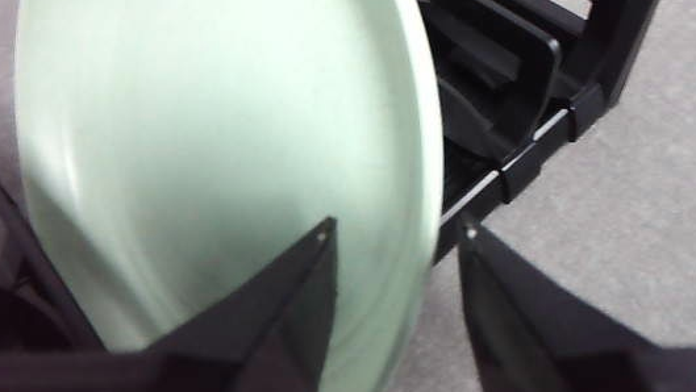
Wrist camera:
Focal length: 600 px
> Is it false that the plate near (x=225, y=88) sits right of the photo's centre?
yes
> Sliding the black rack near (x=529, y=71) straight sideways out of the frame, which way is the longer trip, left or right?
left
